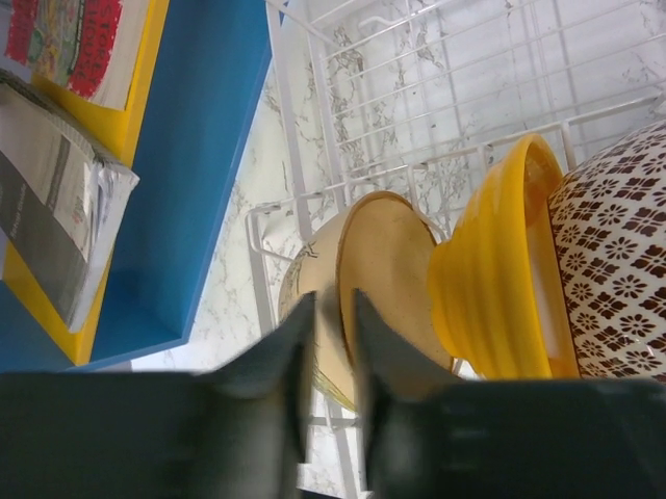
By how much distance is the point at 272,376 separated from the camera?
75mm

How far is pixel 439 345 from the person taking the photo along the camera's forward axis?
17.7 cm

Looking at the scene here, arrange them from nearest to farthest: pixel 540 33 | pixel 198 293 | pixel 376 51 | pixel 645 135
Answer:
pixel 645 135, pixel 540 33, pixel 376 51, pixel 198 293

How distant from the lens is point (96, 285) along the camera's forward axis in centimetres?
39.3

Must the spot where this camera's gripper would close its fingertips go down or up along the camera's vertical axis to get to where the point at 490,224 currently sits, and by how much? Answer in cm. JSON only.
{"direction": "up", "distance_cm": 2.7}

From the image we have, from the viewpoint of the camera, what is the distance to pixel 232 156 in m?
0.474

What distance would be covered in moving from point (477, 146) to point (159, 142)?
415mm

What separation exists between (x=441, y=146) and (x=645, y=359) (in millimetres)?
271

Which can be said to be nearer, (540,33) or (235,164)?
(540,33)

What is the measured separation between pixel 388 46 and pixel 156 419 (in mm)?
406

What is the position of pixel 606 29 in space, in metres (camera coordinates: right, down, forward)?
(0.192, -0.159, 0.290)

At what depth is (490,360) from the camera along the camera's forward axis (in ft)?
0.444

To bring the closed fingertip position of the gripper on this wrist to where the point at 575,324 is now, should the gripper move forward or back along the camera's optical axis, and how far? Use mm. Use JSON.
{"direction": "back", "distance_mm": 21}

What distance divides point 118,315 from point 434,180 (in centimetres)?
43.5

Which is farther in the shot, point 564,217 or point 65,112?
point 65,112

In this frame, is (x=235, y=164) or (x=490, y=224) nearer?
(x=490, y=224)

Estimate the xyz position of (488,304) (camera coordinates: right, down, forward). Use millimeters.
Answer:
(47, 17, 129)

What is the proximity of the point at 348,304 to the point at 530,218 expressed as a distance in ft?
0.232

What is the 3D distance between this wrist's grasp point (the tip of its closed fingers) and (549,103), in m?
0.264

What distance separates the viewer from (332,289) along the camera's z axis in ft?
0.473

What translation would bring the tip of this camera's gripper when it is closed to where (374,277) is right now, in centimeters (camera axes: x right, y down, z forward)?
(1.6, -0.8, 1.6)

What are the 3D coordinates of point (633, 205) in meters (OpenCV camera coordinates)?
(0.084, -0.013, 0.116)

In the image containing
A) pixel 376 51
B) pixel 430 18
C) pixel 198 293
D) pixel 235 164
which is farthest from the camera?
pixel 198 293

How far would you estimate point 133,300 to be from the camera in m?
0.571

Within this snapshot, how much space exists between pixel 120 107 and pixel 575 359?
385 millimetres

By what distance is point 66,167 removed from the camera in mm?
392

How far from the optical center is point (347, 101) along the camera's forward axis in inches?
15.89
